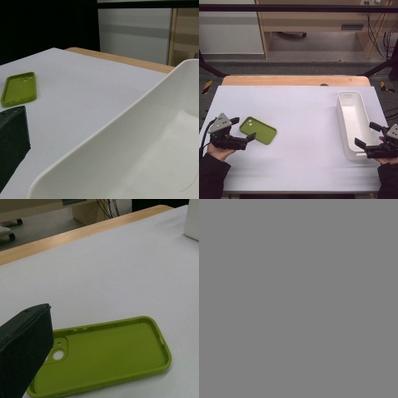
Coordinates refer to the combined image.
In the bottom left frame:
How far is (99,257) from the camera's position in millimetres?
368

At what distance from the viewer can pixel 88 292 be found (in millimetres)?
296

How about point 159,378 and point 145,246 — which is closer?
point 159,378

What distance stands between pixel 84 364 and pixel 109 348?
0.033 m

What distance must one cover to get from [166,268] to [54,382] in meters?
0.265

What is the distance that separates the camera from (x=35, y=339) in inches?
3.06

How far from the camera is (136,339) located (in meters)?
0.223

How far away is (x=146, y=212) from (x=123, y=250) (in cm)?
30.7

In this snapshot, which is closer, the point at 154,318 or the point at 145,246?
the point at 154,318

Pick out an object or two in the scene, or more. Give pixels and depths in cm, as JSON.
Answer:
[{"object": "case", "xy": [111, 352], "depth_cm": 21.5}]

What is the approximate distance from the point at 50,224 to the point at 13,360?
2.129 m

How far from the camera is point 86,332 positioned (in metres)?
0.237

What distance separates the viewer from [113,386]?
7.42 inches

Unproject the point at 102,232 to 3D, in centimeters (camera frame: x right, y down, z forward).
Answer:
(0.8, -16.6, 45.4)

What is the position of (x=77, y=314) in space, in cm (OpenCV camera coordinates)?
(-3.1, 2.2, 26.4)

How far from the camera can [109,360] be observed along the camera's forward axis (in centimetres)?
20.7

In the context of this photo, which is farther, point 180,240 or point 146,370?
point 180,240

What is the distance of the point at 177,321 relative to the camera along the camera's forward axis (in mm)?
242
